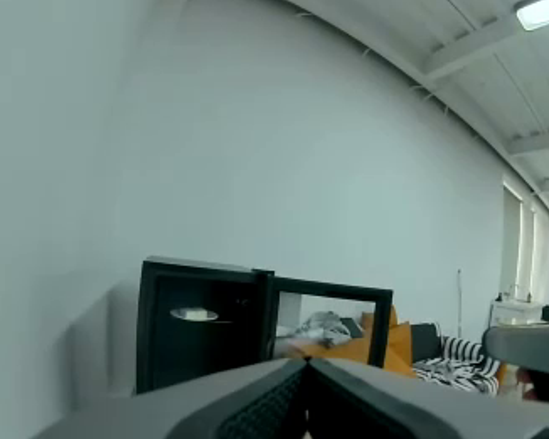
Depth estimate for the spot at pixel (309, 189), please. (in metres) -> 1.45
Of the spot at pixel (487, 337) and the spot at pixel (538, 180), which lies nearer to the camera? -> spot at pixel (487, 337)
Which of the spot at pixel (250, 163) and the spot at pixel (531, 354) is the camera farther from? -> spot at pixel (250, 163)
